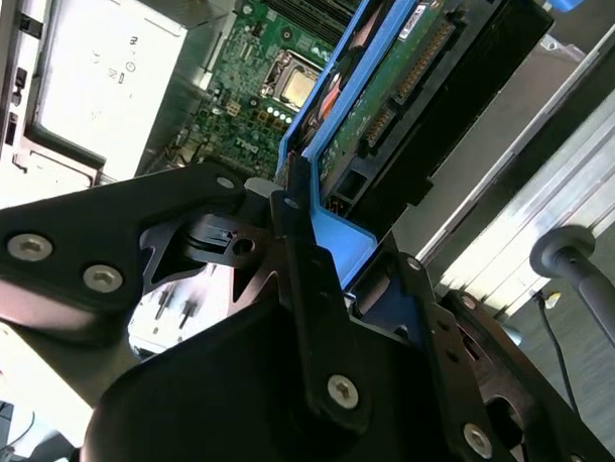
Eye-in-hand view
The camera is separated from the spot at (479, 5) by 0.105 m.
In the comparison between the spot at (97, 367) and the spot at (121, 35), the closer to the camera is the spot at (97, 367).
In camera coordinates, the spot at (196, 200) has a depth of 0.095 m.
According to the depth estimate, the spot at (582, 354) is 1.883 m from the camera.
